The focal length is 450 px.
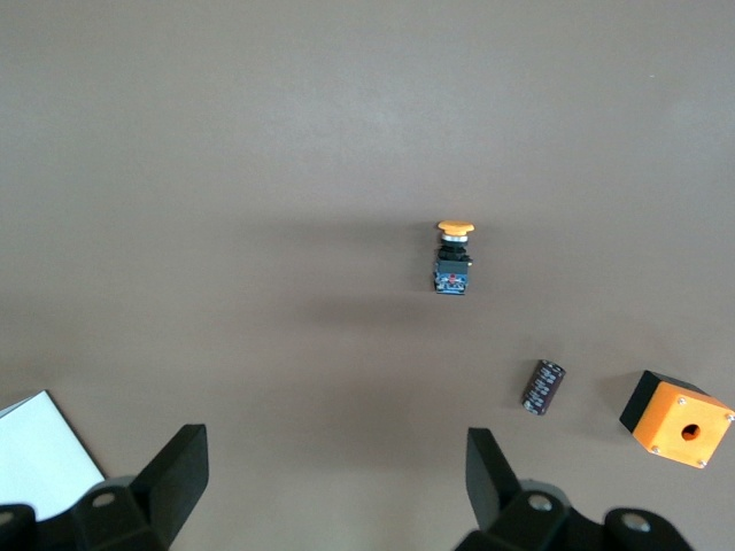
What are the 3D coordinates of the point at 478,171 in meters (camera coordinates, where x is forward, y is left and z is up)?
(0.496, -0.121, 0.118)

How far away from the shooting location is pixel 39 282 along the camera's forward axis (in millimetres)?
537

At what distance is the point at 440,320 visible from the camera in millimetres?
540

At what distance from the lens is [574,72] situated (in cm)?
47.0

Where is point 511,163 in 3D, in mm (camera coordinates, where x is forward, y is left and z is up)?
(494, -157, 127)

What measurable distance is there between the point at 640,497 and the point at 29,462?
773 millimetres

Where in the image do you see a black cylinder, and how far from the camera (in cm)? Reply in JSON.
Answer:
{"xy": [542, 387], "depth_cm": 53.5}

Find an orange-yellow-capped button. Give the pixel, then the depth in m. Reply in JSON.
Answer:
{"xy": [454, 258], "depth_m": 0.495}

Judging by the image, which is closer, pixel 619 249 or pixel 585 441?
pixel 619 249

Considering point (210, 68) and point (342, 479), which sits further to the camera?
point (342, 479)

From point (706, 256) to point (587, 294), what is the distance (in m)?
0.143

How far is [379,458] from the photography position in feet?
1.930

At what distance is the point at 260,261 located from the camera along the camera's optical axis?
52.6 centimetres

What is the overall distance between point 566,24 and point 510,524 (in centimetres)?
51.1

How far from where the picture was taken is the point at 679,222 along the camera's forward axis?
506mm

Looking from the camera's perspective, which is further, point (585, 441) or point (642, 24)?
point (585, 441)

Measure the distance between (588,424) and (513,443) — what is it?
0.099 m

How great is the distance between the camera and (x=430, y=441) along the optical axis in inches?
22.87

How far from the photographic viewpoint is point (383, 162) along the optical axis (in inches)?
19.51
